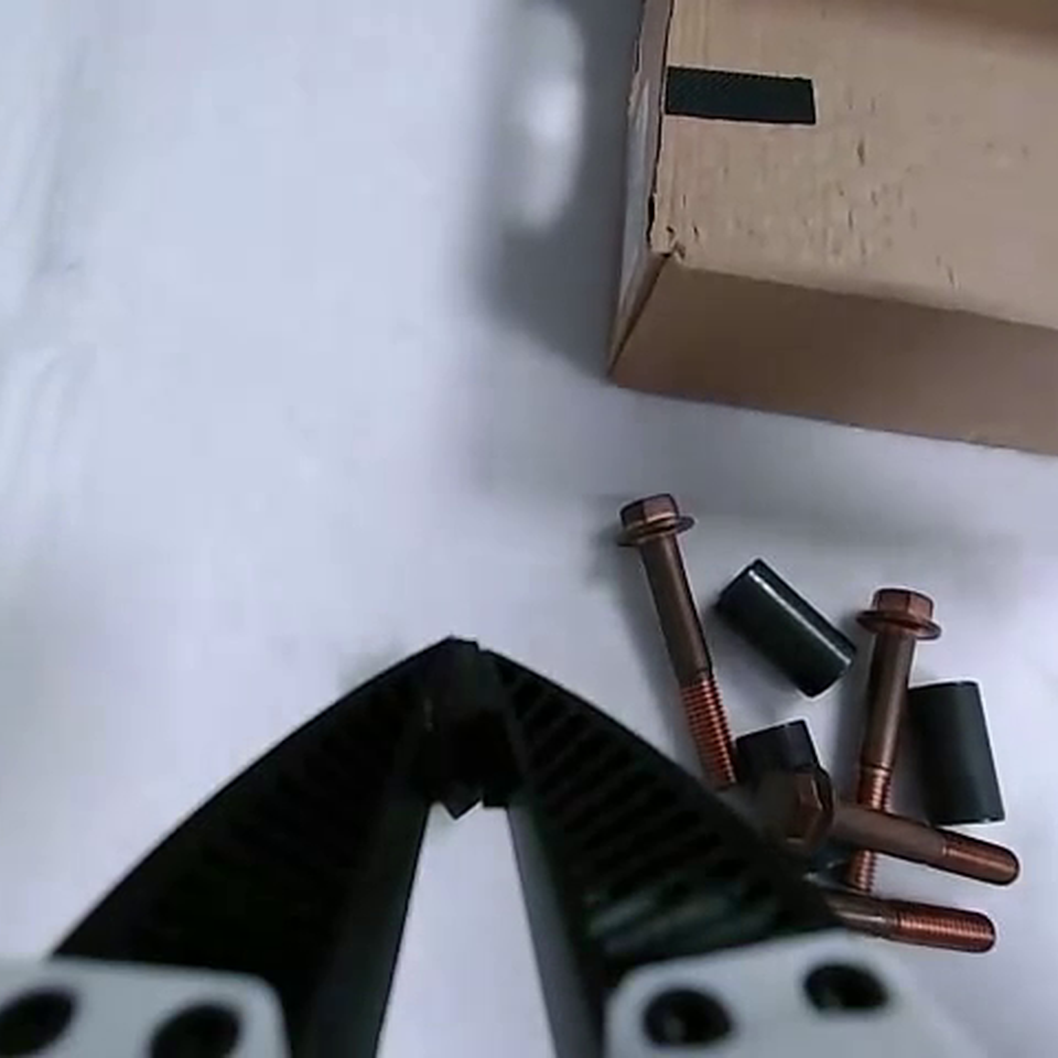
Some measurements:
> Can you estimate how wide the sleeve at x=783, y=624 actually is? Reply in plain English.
The sleeve at x=783, y=624 measures 18 millimetres across.
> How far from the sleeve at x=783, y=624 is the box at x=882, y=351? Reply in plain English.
The straight-line distance between the box at x=882, y=351 and the sleeve at x=783, y=624 is 70 millimetres.
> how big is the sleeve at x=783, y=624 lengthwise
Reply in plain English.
The longest visible dimension of the sleeve at x=783, y=624 is 35 millimetres.
